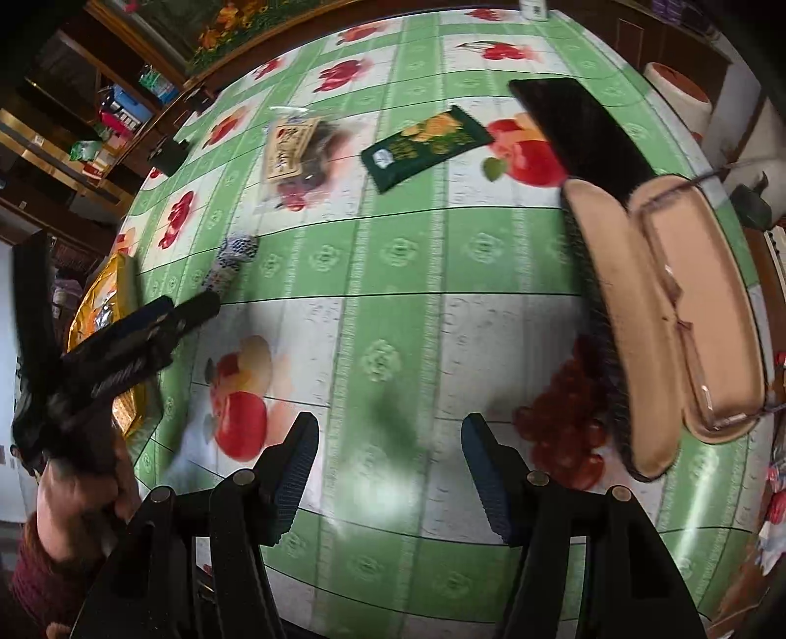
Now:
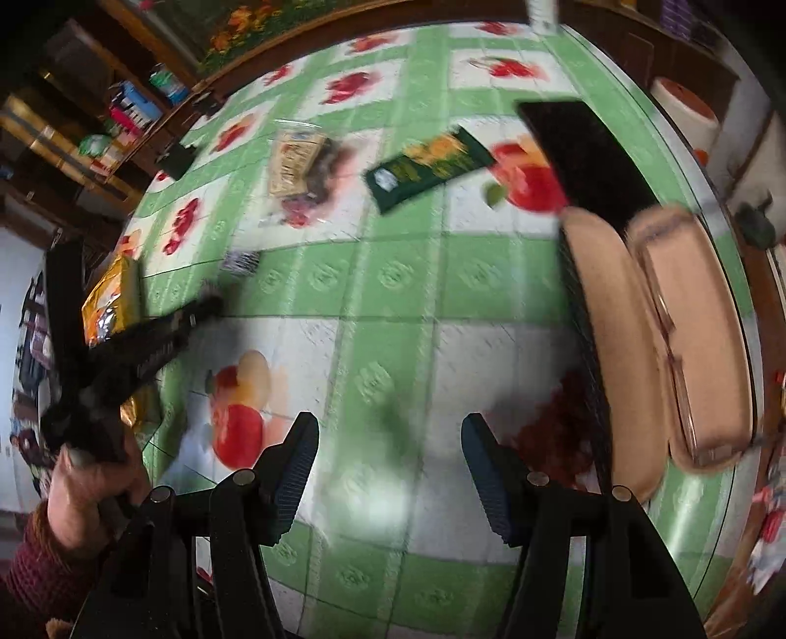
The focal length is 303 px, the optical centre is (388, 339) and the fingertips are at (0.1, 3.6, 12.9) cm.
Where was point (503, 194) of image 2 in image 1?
[503, 170]
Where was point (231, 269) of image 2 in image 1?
[228, 255]
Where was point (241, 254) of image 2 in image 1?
[239, 240]
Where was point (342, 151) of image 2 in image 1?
[337, 134]
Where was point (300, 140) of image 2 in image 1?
[295, 124]
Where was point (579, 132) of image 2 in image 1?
[574, 108]
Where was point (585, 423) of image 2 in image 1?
[600, 391]
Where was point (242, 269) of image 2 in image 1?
[241, 254]
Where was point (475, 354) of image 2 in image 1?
[483, 327]
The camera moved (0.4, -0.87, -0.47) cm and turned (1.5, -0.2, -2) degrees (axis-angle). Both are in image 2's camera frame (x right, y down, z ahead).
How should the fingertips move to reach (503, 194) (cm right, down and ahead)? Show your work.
In image 1: (503, 170)
Lens distortion: too large to triangulate
Estimated depth ≈ 17.9 cm
Right of the camera ≈ 7.9 cm
Down from the camera ≈ -9.9 cm
Offset = (right, down, depth) - fingertips = (7.9, -9.9, 17.9) - (0.1, 3.6, 12.9) = (7.8, -13.5, 5.0) cm
Between the fingers? no
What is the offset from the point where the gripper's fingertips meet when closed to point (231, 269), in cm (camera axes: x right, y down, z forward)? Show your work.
In image 1: (228, 255)
Lens distortion: too large to triangulate
Estimated depth ≈ 22.2 cm
Right of the camera ≈ -13.1 cm
Down from the camera ≈ -5.8 cm
Offset = (right, down, depth) - fingertips = (-13.1, -5.8, 22.2) - (0.1, 3.6, 12.9) = (-13.2, -9.4, 9.3) cm
Between the fingers? no
